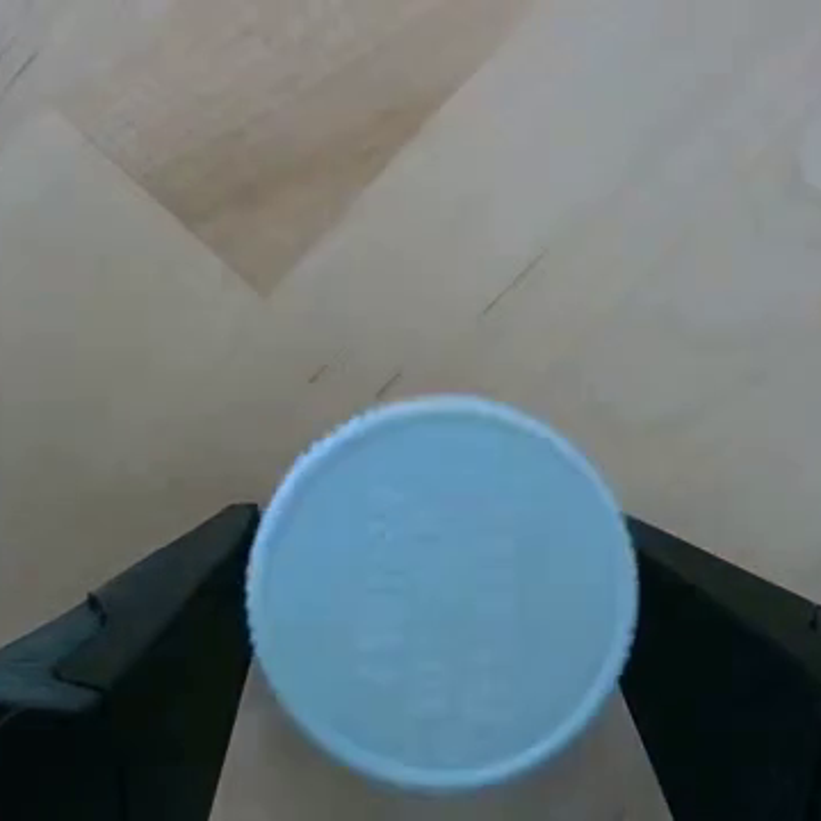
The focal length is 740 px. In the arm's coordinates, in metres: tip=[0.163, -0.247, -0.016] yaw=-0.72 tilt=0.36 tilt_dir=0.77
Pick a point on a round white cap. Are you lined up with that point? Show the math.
Round white cap: pixel (441, 598)
Spot straight below the gripper: (440, 545)
Offset right in the image: about -0.005 m
Offset up in the image: about 0.001 m
Image right, in the arm's axes = (cos(yaw), sin(yaw)) = (cos(-0.72), sin(-0.72)) = (0.752, -0.659)
Image up, in the arm's axes = (-sin(yaw), cos(yaw)) = (0.659, 0.752)
Move = offset right * image right + offset up * image up = -0.005 * (0.752, -0.659) + 0.001 * (0.659, 0.752) = (-0.003, 0.004) m
New position = tip + move = (0.163, -0.247) + (-0.003, 0.004) = (0.160, -0.243) m
Length of the move = sqrt((-0.003)^2 + 0.004^2) = 0.005 m
Lined up (within 0.02 m)? 0.005 < 0.02, so yes
